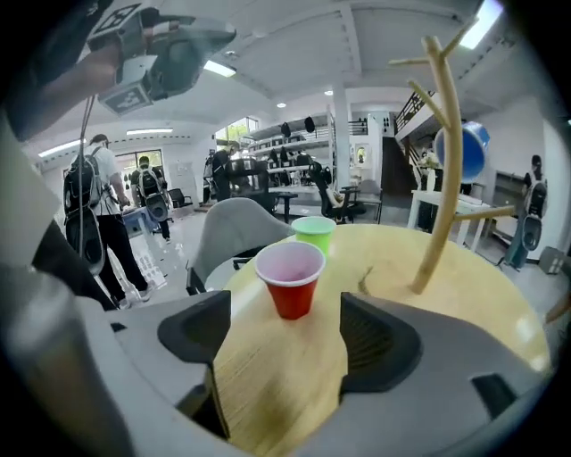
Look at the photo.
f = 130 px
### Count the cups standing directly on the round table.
There are two cups standing on the table.

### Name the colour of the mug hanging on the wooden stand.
Blue and white

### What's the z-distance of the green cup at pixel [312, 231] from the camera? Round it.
0.2 meters

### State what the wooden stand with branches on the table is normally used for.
Hanging mugs

